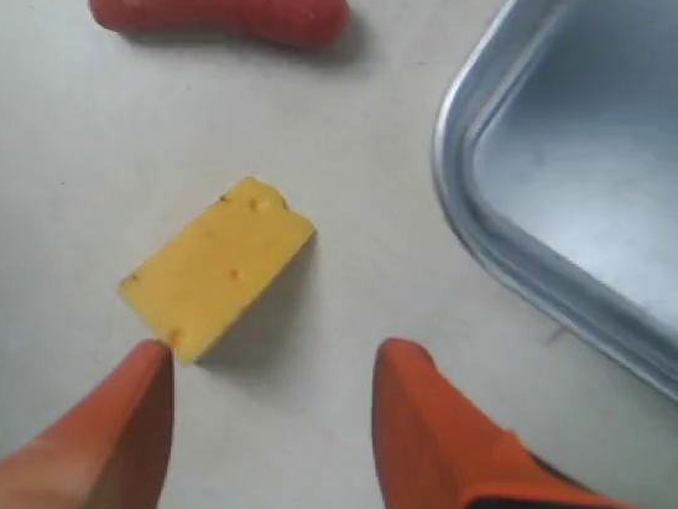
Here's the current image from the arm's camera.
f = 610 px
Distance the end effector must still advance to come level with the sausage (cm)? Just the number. 12.0
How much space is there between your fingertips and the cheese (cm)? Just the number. 8.9
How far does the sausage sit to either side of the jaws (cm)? left by 1.8
